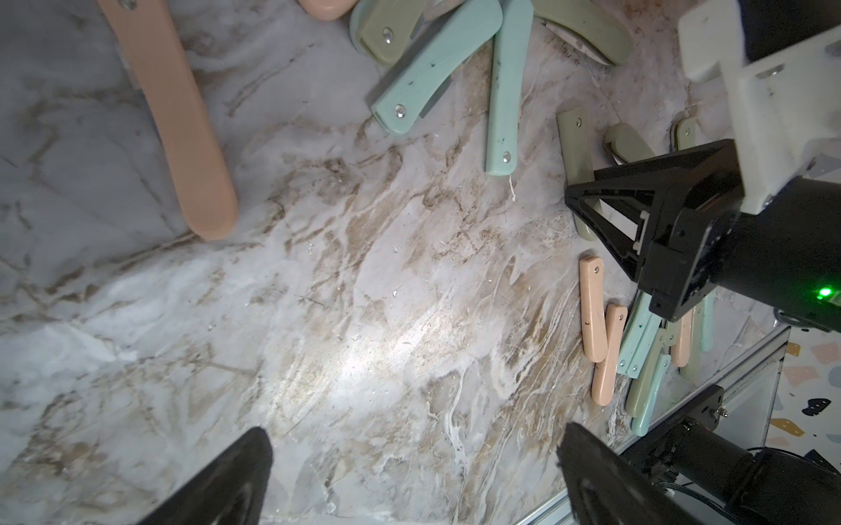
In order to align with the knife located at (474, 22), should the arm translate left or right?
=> right
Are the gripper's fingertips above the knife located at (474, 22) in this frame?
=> no
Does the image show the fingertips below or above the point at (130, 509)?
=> above
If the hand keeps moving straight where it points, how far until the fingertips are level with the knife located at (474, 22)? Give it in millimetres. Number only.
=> 148
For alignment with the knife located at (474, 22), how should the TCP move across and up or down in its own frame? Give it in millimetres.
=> right: 34 and up: 131
